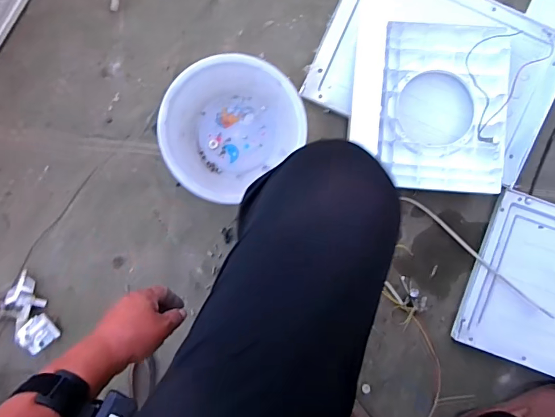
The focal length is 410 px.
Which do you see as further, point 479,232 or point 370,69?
point 479,232

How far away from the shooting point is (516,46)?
69.6cm

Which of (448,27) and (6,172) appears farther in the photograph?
(6,172)

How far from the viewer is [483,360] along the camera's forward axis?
0.766 m

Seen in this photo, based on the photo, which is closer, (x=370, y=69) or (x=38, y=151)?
(x=370, y=69)

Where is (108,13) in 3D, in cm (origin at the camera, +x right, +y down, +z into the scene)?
(-32.0, -37.0, 79.3)

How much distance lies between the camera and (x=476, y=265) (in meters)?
0.756

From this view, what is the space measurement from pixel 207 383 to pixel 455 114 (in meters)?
0.637

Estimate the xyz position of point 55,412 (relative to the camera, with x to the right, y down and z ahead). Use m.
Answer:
(-0.198, 0.182, 0.373)

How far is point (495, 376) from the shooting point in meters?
0.777

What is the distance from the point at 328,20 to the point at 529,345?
2.286ft

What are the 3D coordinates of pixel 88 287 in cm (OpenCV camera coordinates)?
(-36.9, 15.6, 81.7)

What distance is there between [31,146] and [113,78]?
0.671ft

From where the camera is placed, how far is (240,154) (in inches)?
31.07

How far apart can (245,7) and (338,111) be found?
0.268m

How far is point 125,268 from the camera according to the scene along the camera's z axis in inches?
32.15

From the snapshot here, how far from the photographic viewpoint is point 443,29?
73.5 centimetres

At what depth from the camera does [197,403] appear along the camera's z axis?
13.06 inches

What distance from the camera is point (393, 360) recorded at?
775mm

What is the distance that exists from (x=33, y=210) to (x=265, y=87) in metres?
0.508

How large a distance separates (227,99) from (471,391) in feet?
2.394
